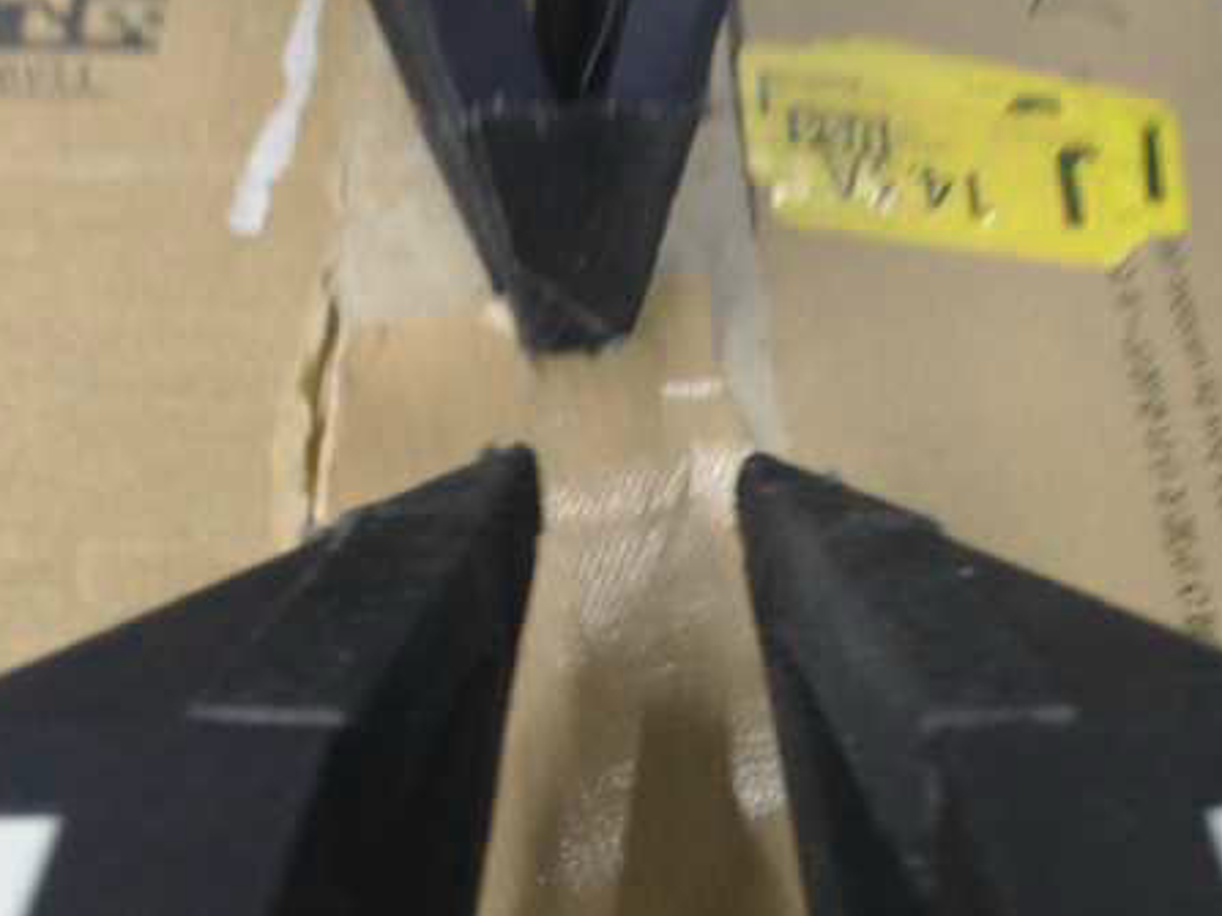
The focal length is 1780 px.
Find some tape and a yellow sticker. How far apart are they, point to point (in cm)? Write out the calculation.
Tape: pixel (630, 570), depth: about 18.8 cm
Yellow sticker: pixel (963, 151), depth: about 23.2 cm
Gap across the image: about 6.7 cm
Depth gap = 23.2 - 18.8 = 4.4 cm
Total distance = sqrt(gap across the image^2 + depth gap^2) = sqrt(6.7^2 + 4.4^2) = 8.0 cm
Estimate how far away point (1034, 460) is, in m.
0.206
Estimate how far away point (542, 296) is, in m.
0.186
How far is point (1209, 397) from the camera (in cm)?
21.5
